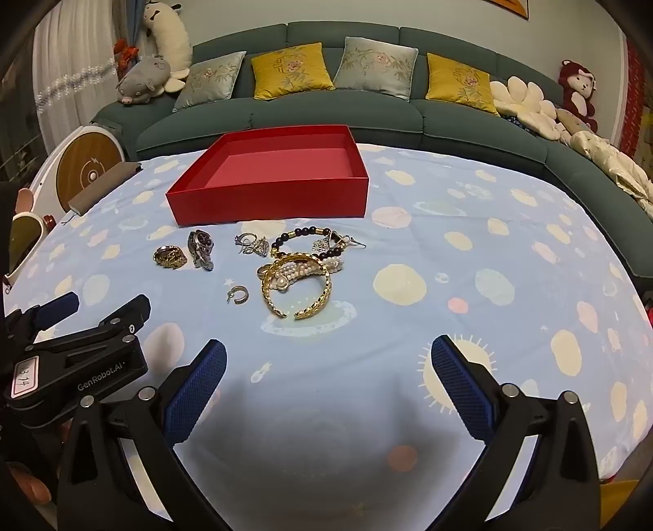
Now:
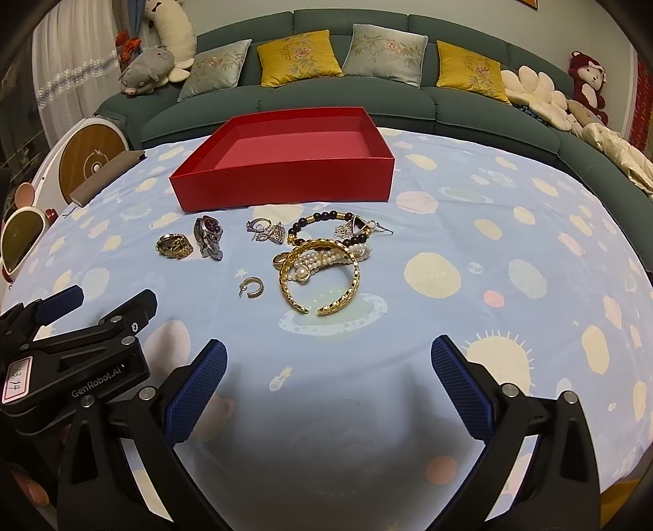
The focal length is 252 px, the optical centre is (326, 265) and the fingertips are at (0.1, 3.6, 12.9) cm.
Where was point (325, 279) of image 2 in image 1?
[302, 288]
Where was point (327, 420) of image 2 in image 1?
[301, 408]
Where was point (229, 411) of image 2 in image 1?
[216, 401]
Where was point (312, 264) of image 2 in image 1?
[291, 275]
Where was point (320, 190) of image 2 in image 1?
[302, 207]
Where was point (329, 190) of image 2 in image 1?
[310, 207]
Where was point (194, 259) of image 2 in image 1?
[188, 269]
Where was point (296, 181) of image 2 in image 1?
[280, 199]
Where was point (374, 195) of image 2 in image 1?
[351, 212]
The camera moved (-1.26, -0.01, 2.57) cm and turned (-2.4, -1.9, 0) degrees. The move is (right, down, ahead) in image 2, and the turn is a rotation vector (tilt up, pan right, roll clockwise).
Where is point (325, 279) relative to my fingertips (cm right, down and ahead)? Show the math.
Same point in image 1: (302, 288)
Lens distortion: small
Without the rotation = (302, 288) rotated by (2.4, 1.9, 0) degrees = (310, 277)
Shift in x = 310 - 325 = -15 px
Pixels from centre = 310 - 326 = -16 px
Depth = (focal length · move right - pixels from centre · move ahead) / shift = (252 · (-1.26) - (-16) · 2.57) / (-15) = (-317.52 - (-41.12)) / (-15) = -276.4 / (-15) = 18.4 cm
Right of the camera = (x - centre x) · depth / focal length = (325 - 326) · 18.4 / 252 = -0.1 cm
Down from the camera = (y - centre y) · depth / focal length = (279 - 265) · 18.4 / 252 = 1.0 cm
From the fingertips = (right, down, depth) - fingertips = (-0.1, 1.0, 18.4) - (0.1, 3.6, 12.9) = (-0.2, -2.6, 5.5) cm
Between the fingers? no
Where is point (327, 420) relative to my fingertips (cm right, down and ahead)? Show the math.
Same point in image 1: (301, 408)
Lens distortion: too large to triangulate
Estimated depth ≈ 12.2 cm
Right of the camera ≈ 0.1 cm
Down from the camera ≈ 8.7 cm
From the fingertips = (right, down, depth) - fingertips = (0.1, 8.7, 12.2) - (0.1, 3.6, 12.9) = (0.0, 5.1, -0.7) cm
Between the fingers? no
